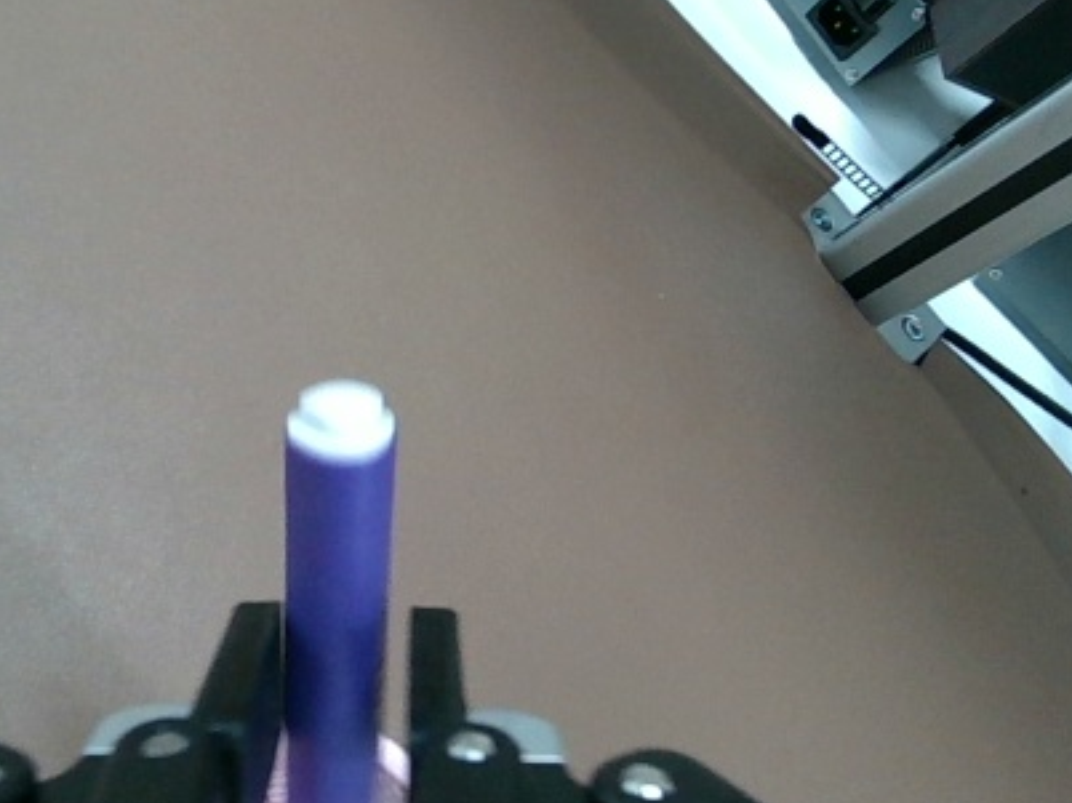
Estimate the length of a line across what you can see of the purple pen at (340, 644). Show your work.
Real span ~ 1.4 cm
Edge pixels: (286, 644), (385, 644)
Span in the image = 385 - 286 = 99 px
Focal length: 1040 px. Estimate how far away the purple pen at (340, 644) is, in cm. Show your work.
Depth = focal length * real span / span in the image = 1040 * 1.4 / 99 = 14.7 cm
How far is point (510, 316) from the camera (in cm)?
36.0
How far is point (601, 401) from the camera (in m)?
0.358
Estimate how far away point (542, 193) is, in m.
0.392
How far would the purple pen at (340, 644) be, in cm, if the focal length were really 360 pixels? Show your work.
Depth = focal length * real span / span in the image = 360 * 1.4 / 99 = 5.1 cm
